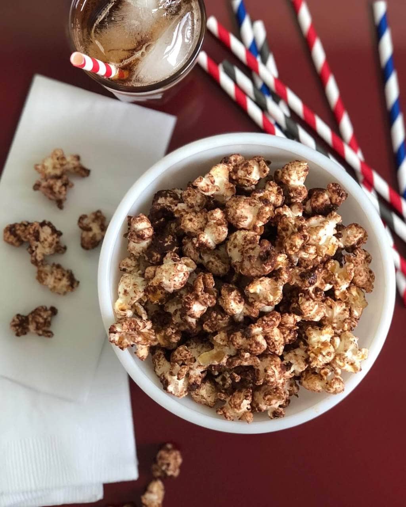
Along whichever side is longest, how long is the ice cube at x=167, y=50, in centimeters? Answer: 5.3 cm
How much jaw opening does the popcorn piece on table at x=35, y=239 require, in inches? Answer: 1.1 in
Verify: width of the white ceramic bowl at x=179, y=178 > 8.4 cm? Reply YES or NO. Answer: YES
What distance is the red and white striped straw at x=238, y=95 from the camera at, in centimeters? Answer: 47.2 cm
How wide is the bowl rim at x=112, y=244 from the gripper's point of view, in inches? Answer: 6.4 in
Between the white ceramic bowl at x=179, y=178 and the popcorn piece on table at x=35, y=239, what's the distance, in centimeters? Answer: 10.5 cm
